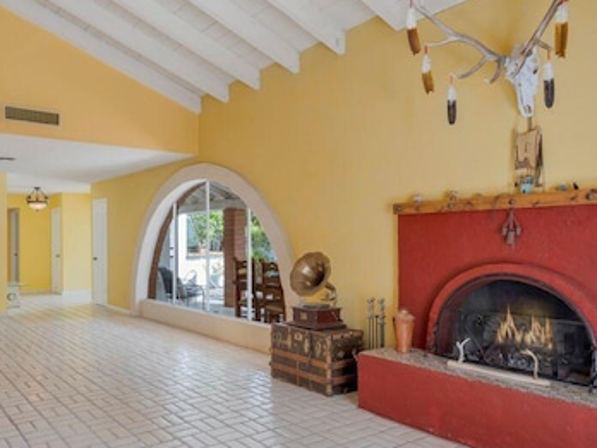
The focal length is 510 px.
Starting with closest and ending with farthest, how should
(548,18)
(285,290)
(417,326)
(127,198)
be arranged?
1. (548,18)
2. (417,326)
3. (285,290)
4. (127,198)

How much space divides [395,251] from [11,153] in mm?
4904

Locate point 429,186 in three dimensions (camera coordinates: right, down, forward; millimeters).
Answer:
(986, -279, 4326)

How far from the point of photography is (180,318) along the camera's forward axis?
7307 millimetres

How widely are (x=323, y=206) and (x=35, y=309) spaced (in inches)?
257

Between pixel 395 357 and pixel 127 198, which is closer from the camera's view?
pixel 395 357

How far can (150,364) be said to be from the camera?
5.09 meters

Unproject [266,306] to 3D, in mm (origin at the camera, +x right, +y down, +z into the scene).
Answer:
(-423, 1038, 6330)

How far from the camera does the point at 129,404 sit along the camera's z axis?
3.80 meters

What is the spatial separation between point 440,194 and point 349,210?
930mm

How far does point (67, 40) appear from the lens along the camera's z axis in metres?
5.56

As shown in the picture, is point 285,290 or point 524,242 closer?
point 524,242

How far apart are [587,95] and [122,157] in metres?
5.21

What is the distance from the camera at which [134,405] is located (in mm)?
3764

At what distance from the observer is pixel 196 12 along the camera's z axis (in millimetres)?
5109

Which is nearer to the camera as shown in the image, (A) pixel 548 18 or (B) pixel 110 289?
(A) pixel 548 18

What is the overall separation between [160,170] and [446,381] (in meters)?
5.47

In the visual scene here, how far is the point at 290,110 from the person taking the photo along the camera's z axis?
5.57 meters

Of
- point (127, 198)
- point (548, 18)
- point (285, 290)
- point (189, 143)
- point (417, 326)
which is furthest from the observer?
point (127, 198)

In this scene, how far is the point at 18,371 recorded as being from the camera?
4.52 m

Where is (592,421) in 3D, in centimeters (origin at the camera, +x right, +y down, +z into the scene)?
(149, 104, 293)

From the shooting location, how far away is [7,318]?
7687 mm

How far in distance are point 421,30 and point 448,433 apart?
309cm
